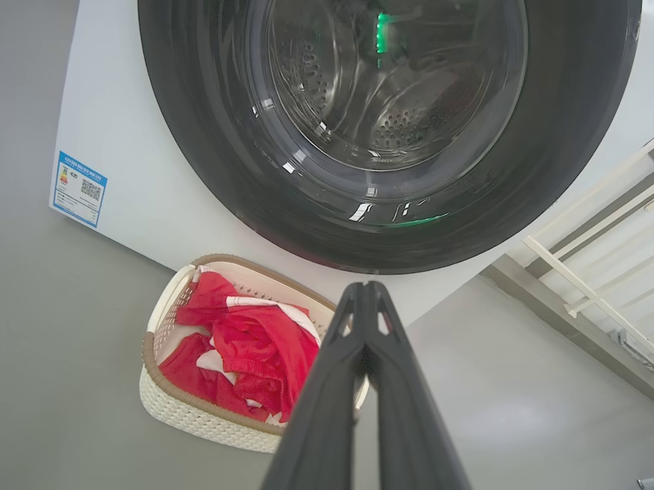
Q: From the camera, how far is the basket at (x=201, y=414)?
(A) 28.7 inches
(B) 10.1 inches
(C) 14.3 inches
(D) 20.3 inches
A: C
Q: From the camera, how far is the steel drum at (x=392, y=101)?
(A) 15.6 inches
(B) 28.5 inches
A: A
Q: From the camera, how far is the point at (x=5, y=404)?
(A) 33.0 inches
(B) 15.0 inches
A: B
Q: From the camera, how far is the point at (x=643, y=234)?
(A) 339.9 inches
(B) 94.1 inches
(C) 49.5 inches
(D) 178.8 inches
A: C
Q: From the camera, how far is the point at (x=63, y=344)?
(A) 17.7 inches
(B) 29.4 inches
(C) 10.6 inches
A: A
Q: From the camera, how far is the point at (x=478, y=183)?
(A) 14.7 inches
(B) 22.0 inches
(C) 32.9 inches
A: A
